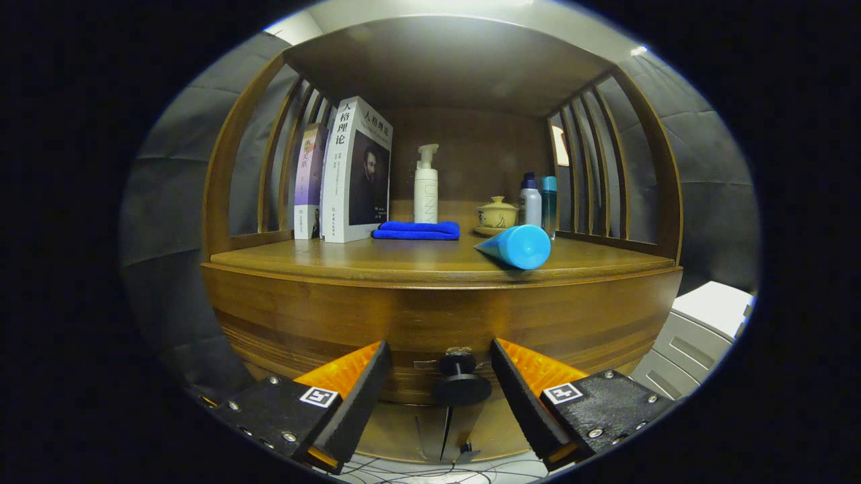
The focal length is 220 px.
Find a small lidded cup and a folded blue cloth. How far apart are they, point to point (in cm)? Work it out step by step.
Small lidded cup: pixel (498, 213), depth ≈ 36.4 cm
Folded blue cloth: pixel (417, 230), depth ≈ 34.4 cm
Offset across the image ≈ 14.1 cm
Depth offset = 36.4 - 34.4 = 2.0 cm
Total distance = √(offset across the image² + depth offset²) = √(14.1² + 2.0²) = 14.2 cm
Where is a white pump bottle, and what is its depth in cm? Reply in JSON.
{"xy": [425, 188], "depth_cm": 37.9}
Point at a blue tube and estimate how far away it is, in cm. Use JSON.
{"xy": [518, 246], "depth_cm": 13.6}
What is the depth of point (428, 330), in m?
0.14
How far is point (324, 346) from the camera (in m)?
0.14
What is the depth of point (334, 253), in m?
0.20
